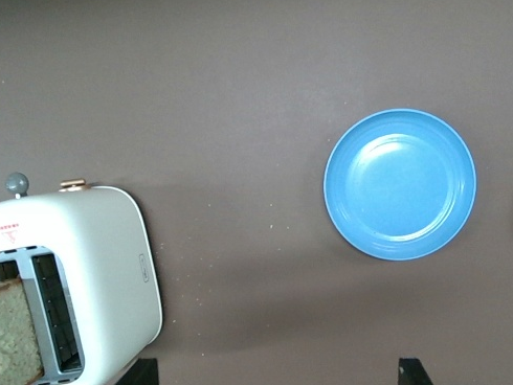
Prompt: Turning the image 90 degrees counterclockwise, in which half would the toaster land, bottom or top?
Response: Bottom

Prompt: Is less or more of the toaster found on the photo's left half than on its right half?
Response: More

